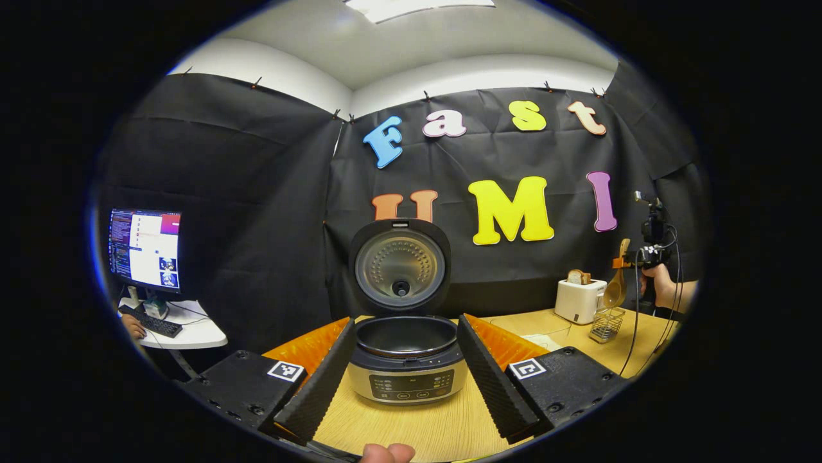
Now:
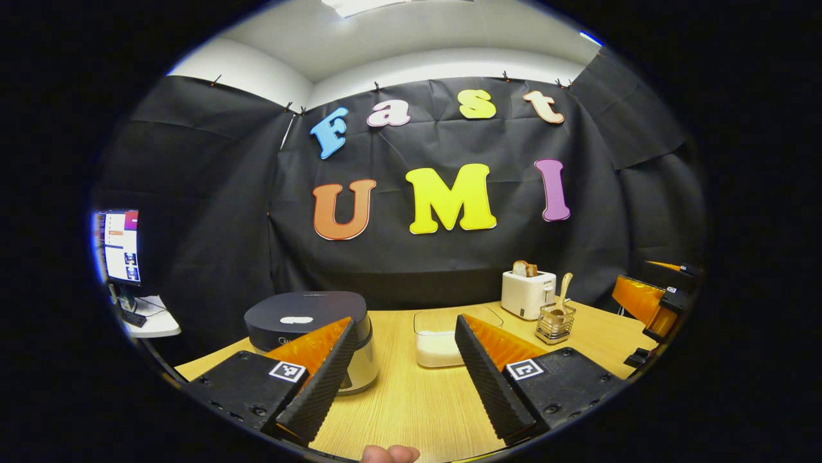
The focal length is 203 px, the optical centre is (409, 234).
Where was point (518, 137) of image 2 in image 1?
[569, 150]
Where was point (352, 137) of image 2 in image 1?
[409, 147]
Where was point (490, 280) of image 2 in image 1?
[548, 289]
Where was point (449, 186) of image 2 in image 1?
[510, 198]
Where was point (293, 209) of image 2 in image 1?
[351, 219]
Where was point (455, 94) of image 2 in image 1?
[506, 106]
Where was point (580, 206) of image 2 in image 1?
[626, 216]
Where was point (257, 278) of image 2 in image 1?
[311, 285]
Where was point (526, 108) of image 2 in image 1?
[572, 120]
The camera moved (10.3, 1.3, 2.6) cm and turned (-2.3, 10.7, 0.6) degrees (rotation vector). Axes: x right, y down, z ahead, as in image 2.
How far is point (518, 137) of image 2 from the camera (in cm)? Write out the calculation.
Match in image 1: (569, 150)
Lens distortion: too large to triangulate
Depth ≈ 66.3 cm
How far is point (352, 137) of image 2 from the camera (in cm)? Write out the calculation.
Match in image 1: (409, 147)
Lens distortion: too large to triangulate
Depth ≈ 87.9 cm
